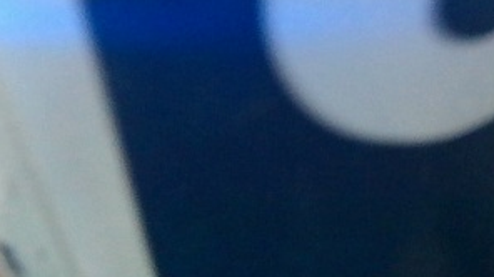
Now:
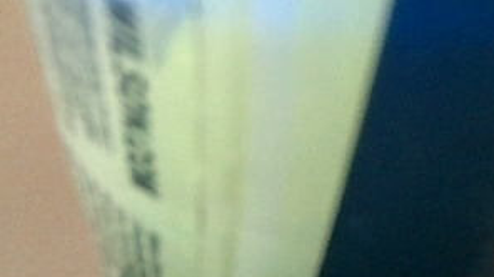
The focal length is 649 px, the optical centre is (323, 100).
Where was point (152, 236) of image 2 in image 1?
moved
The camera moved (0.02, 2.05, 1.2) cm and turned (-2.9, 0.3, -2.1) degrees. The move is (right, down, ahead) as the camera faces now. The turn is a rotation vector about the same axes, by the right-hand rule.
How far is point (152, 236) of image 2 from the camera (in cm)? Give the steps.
In image 1: it moved, so can't triangulate
Depth: about 9.5 cm
